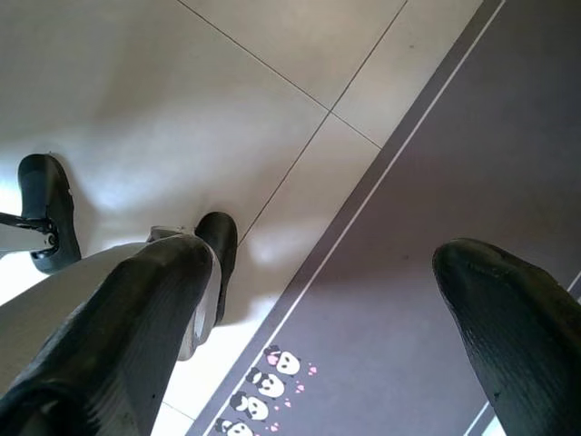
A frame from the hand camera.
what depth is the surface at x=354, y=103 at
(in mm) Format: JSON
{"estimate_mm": 605}
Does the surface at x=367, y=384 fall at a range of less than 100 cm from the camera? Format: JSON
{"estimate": true}
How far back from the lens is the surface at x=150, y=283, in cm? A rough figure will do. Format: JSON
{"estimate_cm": 7}
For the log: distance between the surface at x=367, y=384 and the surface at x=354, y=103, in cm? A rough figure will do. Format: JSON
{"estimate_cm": 49}
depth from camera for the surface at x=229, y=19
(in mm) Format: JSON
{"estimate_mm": 580}
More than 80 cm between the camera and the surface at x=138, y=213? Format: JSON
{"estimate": false}
